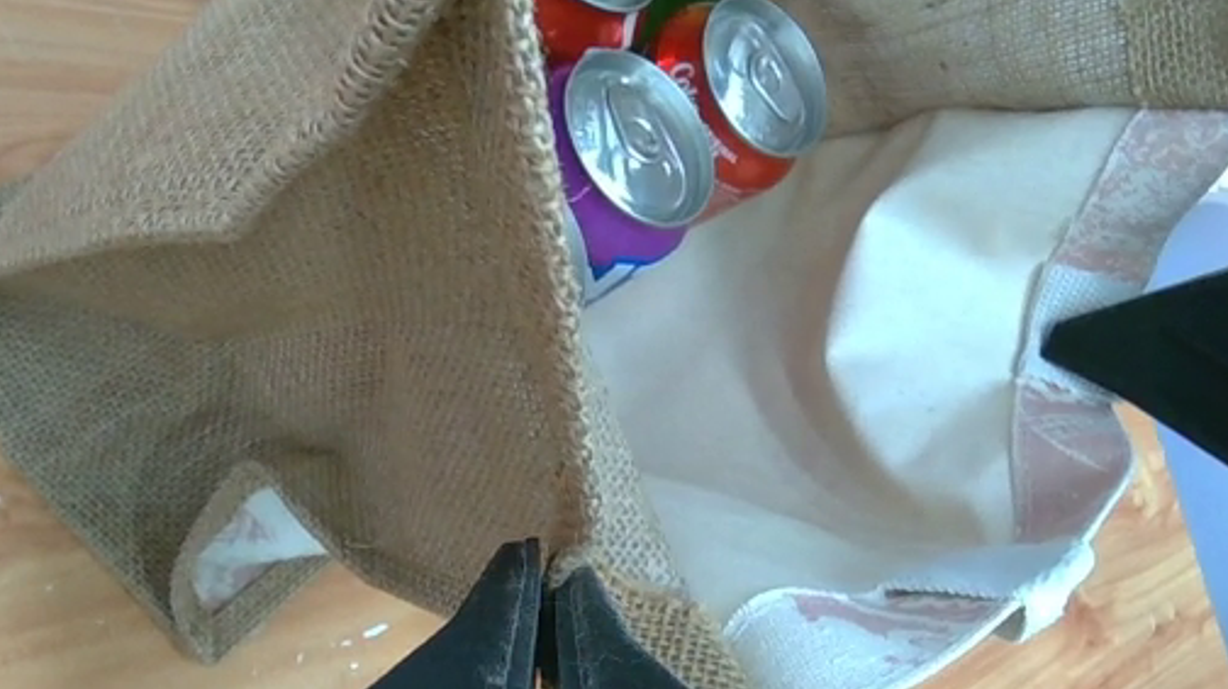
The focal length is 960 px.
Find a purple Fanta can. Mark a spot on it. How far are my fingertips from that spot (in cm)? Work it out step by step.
Where the fingertips would meet: pixel (543, 577), depth ≈ 14.9 cm
Purple Fanta can: pixel (634, 144), depth ≈ 26.3 cm
Forward = object depth − fingertip depth = 26.3 − 14.9 = 11.4 cm
Right of the fingertips ≈ 2.5 cm
Down from the fingertips ≈ -10.5 cm
Total distance = √(forward² + right² + down²) = √(11.4² + 2.5² + (-10.5)²) = 15.7 cm
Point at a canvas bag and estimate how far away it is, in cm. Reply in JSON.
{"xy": [308, 402], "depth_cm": 22.5}
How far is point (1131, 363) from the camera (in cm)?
27.7
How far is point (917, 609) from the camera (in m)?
0.239
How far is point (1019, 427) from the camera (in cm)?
28.5
